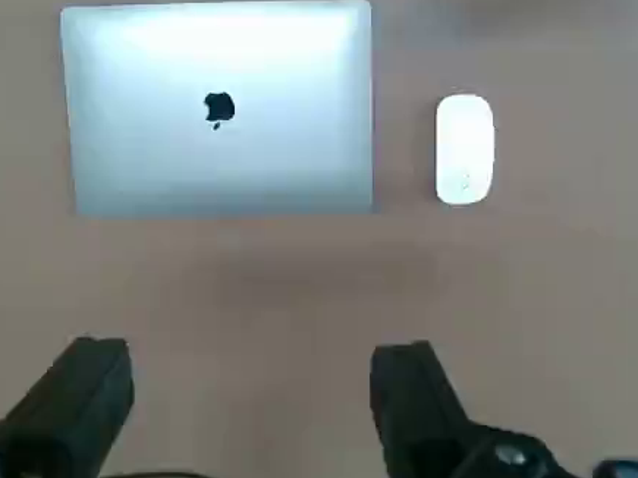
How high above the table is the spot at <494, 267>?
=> 0.0 cm
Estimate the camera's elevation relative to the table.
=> 58.2 cm
